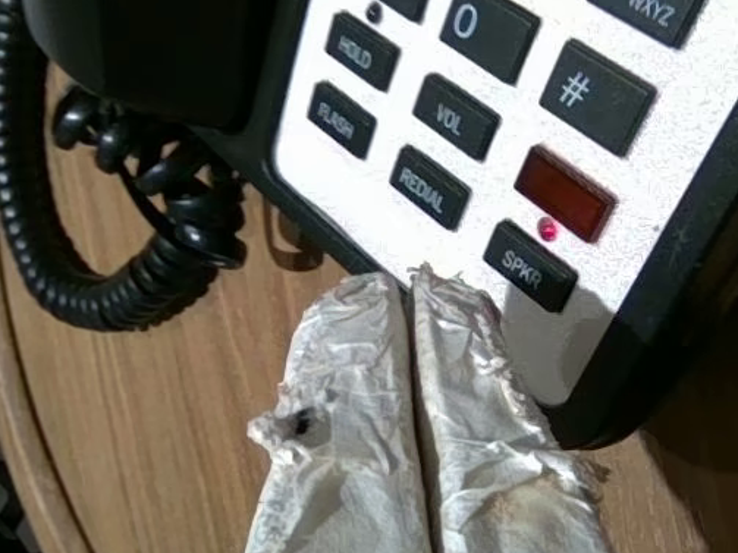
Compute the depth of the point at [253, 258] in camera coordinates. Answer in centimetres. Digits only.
23.6
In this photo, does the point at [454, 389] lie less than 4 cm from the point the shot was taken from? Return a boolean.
False
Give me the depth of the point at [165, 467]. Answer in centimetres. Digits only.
26.7
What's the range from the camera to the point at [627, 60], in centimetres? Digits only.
12.6
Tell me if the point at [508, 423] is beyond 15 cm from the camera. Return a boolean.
False
